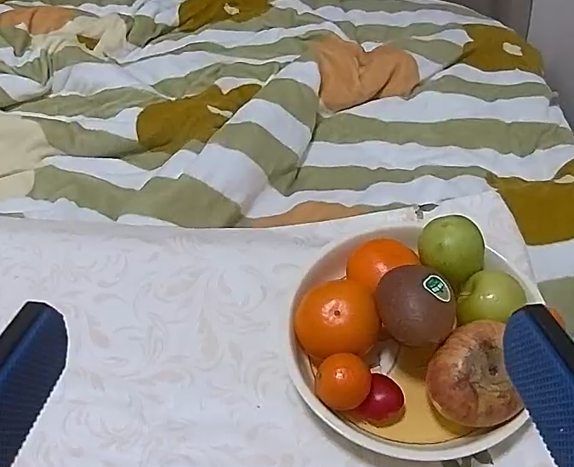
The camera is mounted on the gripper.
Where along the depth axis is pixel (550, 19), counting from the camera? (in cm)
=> 114.3
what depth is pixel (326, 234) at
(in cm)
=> 48.5
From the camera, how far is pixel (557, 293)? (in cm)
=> 55.9
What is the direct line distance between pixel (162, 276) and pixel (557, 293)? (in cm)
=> 44.4
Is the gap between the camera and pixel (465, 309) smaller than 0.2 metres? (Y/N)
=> N
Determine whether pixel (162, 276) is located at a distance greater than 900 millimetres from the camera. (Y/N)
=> N
